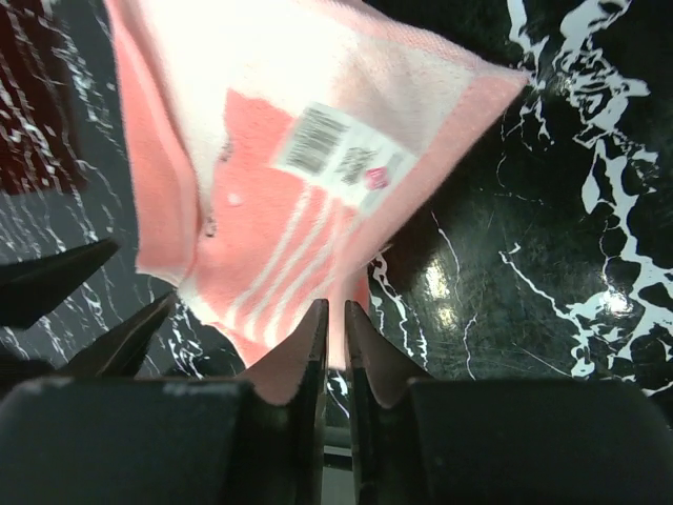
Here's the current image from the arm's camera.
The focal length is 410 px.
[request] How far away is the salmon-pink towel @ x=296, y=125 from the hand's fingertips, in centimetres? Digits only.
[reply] 10.9
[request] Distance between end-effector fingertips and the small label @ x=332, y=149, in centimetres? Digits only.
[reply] 9.3
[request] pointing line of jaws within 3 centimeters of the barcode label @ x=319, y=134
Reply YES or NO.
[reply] YES
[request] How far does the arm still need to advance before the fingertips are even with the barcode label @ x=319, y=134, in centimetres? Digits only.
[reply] 9.9
